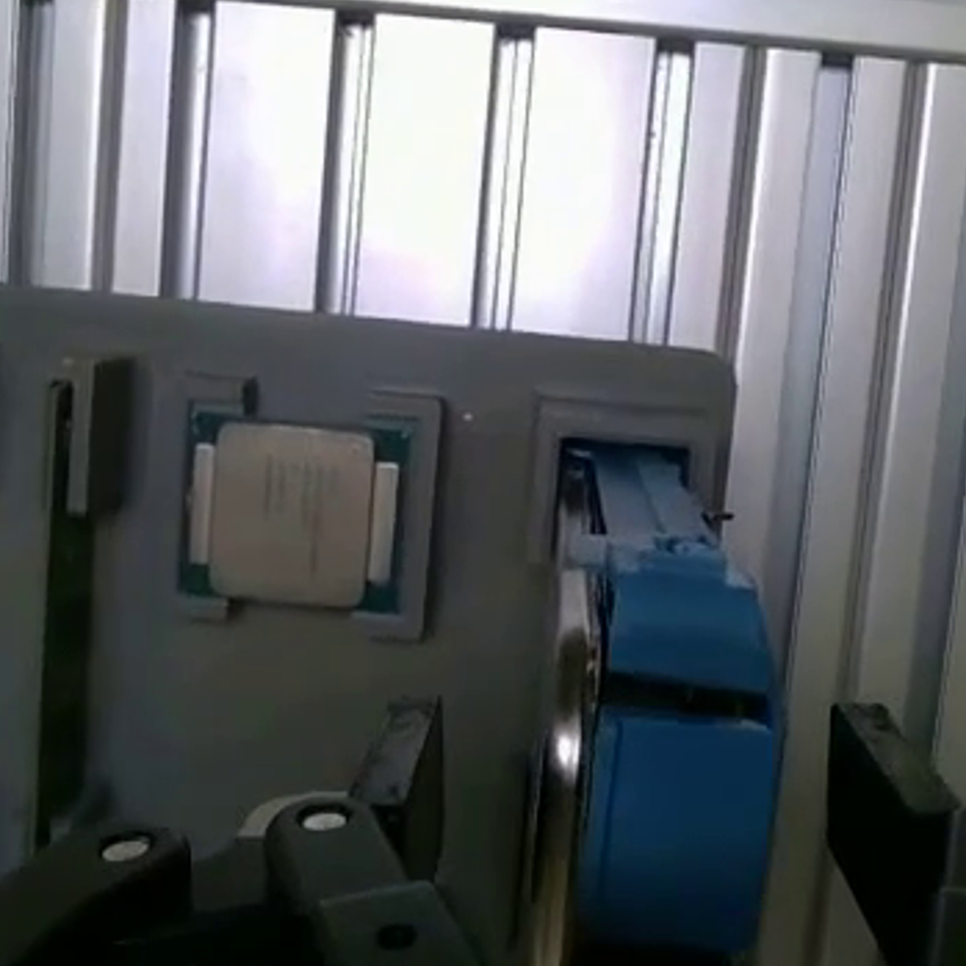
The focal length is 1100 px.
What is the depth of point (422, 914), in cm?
8.6
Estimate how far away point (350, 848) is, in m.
0.098
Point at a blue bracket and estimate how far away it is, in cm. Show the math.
Location: (685, 773)
Edges: (600, 702), (777, 697)
Size in the image = sqrt((777 - 600)**2 + (702 - 697)**2) = 177 px
True size ~ 2.0 cm
Depth = focal length * true size / size in the image = 1100 * 2.0 / 177 = 12.4 cm
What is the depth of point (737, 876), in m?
0.120
